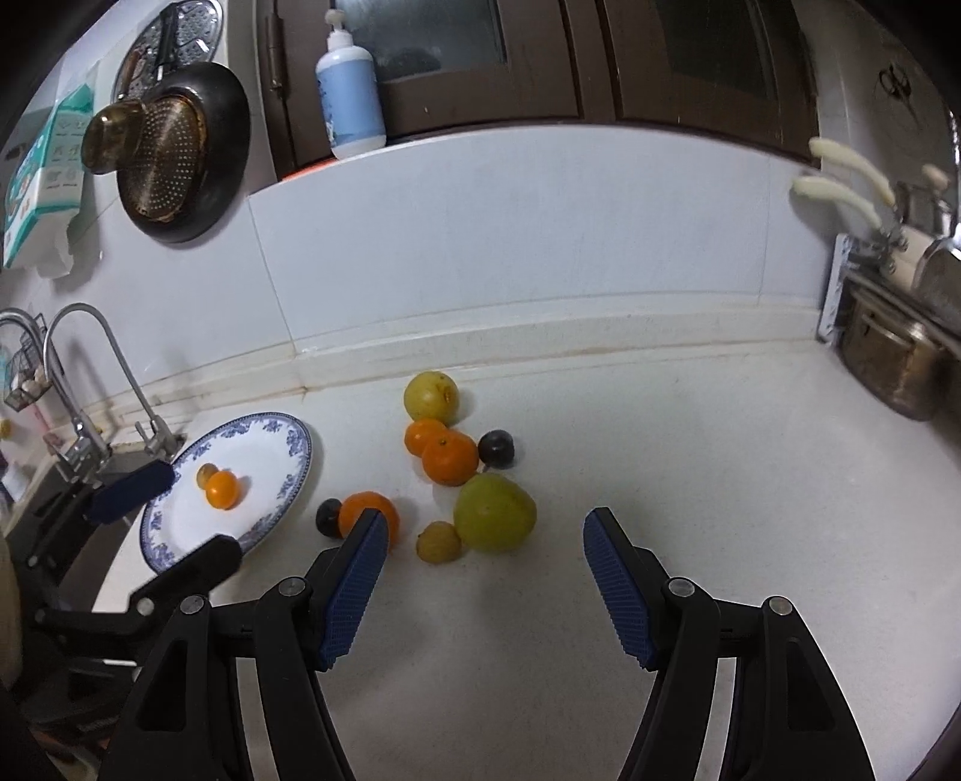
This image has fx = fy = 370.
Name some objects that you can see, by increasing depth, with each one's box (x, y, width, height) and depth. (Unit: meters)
green round fruit: [453, 473, 84, 80]; 0.194 m
green round fruit: [416, 521, 46, 43]; 0.206 m
small orange fruit: [338, 491, 61, 56]; 0.215 m
dark purple fruit: [315, 498, 27, 41]; 0.231 m
small orange fruit: [422, 430, 57, 57]; 0.252 m
small orange fruit: [205, 470, 35, 40]; 0.257 m
dark purple fruit: [477, 430, 38, 39]; 0.263 m
small orange fruit: [404, 418, 43, 40]; 0.283 m
green round fruit: [404, 371, 55, 54]; 0.299 m
blue and white plate: [141, 412, 171, 161]; 0.319 m

